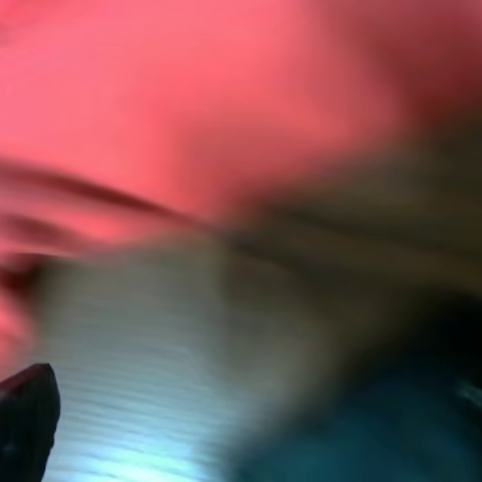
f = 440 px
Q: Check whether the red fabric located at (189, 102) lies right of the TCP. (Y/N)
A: N
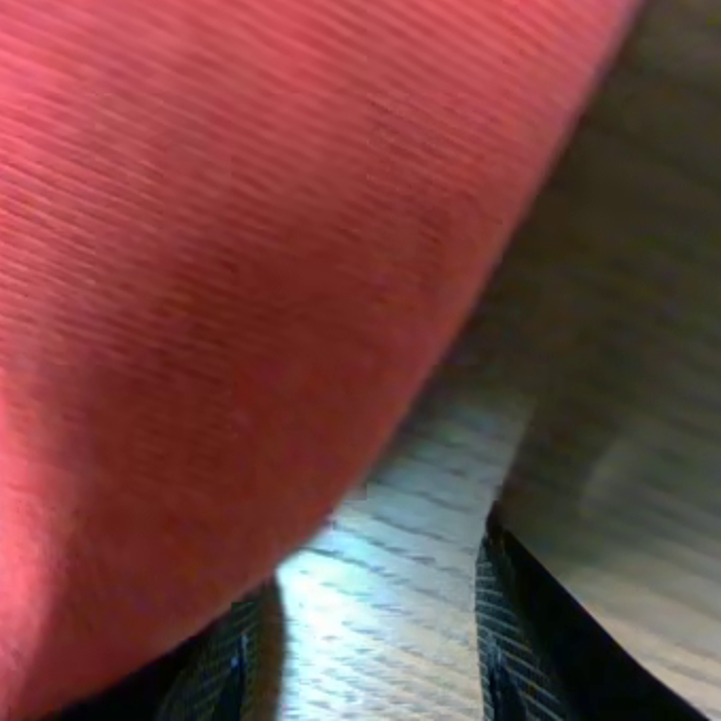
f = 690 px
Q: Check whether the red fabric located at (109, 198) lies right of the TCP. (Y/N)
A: N
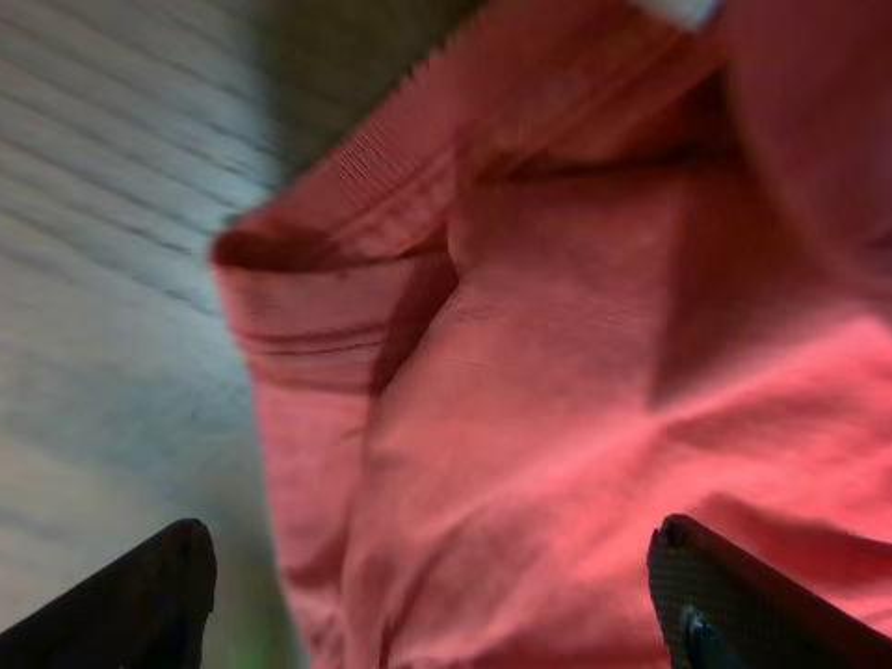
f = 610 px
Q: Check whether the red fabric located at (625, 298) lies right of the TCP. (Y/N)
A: Y
